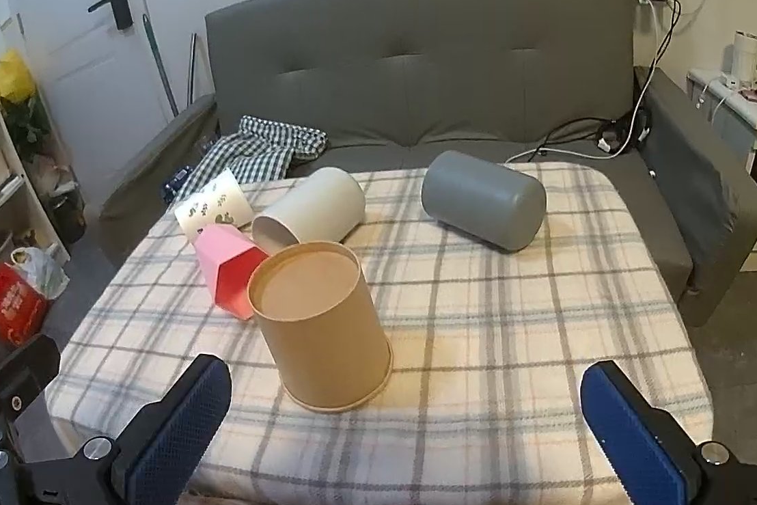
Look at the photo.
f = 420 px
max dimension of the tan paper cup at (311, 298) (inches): 5
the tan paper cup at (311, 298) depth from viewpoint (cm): 24
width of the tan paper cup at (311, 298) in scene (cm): 7
